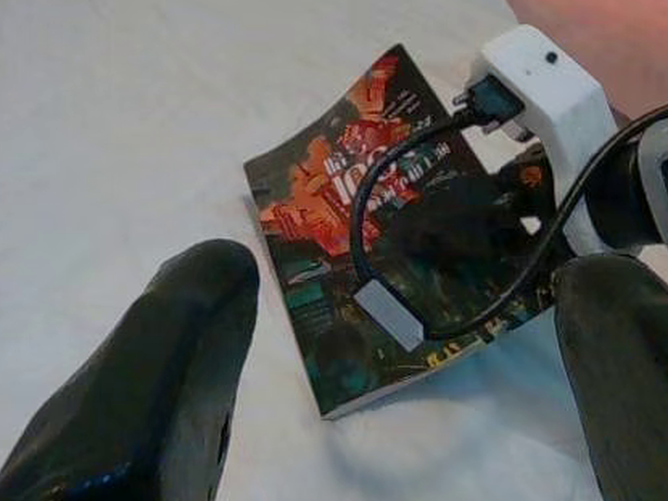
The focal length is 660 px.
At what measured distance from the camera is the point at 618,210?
0.265m

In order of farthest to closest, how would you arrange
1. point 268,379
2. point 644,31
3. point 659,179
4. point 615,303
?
1. point 644,31
2. point 268,379
3. point 659,179
4. point 615,303

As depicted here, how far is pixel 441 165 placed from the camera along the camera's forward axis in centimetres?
33.8

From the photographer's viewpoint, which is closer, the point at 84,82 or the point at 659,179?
the point at 659,179

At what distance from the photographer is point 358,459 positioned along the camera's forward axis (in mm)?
340

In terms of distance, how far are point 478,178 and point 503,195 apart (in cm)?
1.7

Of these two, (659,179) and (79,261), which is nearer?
(659,179)

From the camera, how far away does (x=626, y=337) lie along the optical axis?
3.09 inches

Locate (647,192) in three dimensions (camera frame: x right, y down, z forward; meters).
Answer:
(0.124, -0.023, 0.253)

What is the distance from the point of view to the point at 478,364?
368 millimetres

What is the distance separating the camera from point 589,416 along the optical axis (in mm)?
94

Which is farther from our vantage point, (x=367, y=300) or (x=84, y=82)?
(x=84, y=82)

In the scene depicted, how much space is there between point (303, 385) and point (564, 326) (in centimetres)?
27.8

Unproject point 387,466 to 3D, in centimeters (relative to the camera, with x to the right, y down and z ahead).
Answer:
(2.7, 10.9, 33.8)

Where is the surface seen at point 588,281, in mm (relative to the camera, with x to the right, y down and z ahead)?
(37, 4, 93)

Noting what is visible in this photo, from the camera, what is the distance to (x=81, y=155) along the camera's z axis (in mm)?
530

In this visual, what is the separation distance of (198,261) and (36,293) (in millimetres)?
354

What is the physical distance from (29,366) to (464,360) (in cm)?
24.0

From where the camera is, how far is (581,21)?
0.544 m

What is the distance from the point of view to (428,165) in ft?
1.128

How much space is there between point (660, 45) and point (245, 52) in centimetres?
41.1

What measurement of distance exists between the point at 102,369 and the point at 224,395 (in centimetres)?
2.2

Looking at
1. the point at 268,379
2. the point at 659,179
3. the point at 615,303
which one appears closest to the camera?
the point at 615,303
